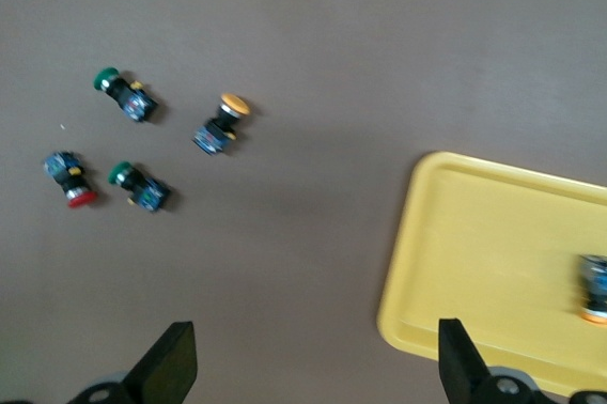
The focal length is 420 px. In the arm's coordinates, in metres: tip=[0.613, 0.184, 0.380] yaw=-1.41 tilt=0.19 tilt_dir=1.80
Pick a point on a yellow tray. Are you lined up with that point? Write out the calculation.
Yellow tray: at (495, 235)
Spot straight below the gripper: (387, 184)
Error right in the picture ~ 0.135 m
Error up in the picture ~ -0.062 m
Picture right, in the arm's axes = (cos(yaw), sin(yaw)) = (cos(-1.41), sin(-1.41)) = (0.160, -0.987)
Picture up, in the arm's axes = (-sin(yaw), cos(yaw)) = (0.987, 0.160)
Move = error right * picture right + error up * picture up = 0.135 * (0.160, -0.987) + (-0.062) * (0.987, 0.160) = (-0.040, -0.143) m
Goal = tip + move = (0.613, 0.184) + (-0.040, -0.143) = (0.573, 0.041) m
Length of the move = sqrt((-0.040)**2 + (-0.143)**2) = 0.148 m
Lined up (within 0.02 m)? 0.148 >= 0.02, so no
